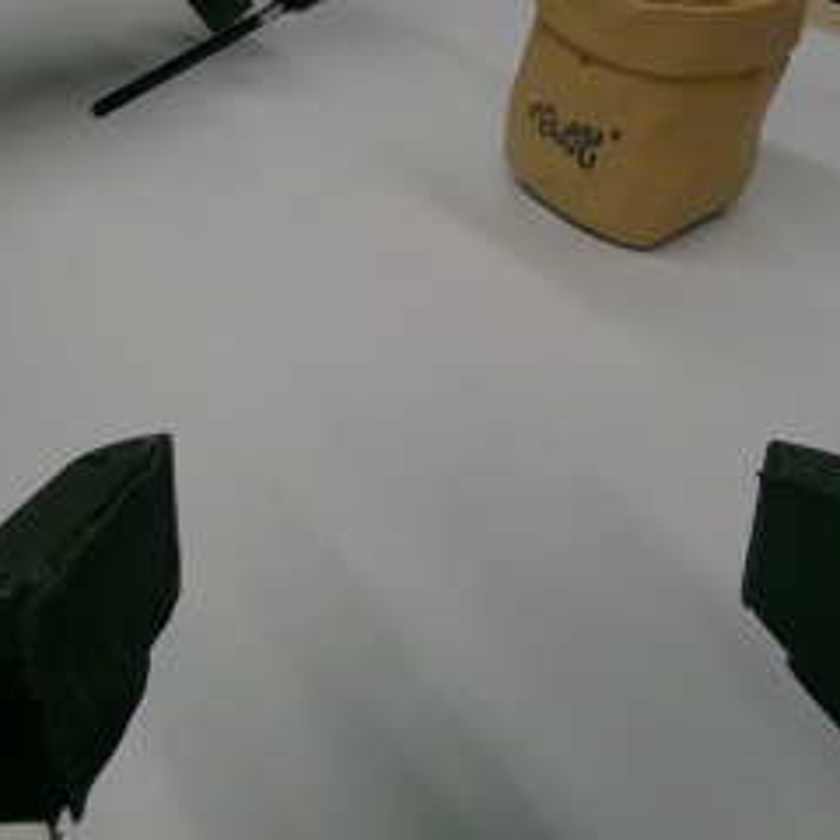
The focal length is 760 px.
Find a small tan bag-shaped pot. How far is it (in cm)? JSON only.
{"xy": [649, 78], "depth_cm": 21.3}
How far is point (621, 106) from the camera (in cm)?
22.2
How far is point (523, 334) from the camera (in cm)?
22.5
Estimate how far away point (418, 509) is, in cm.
18.5
